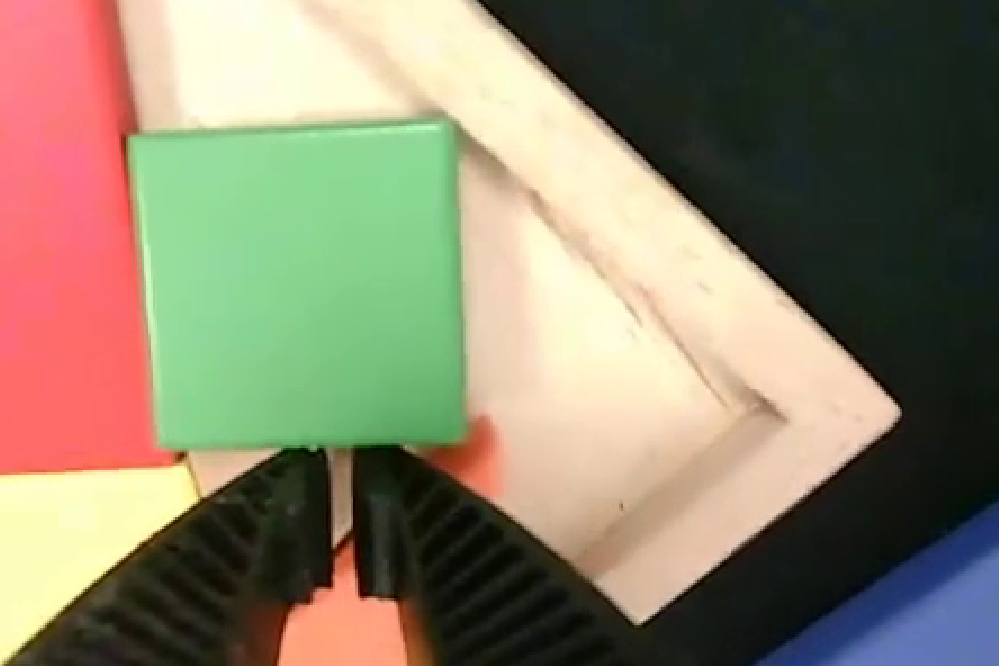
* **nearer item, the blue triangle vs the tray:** the tray
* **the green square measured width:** 3.5 centimetres
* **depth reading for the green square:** 11.3 centimetres
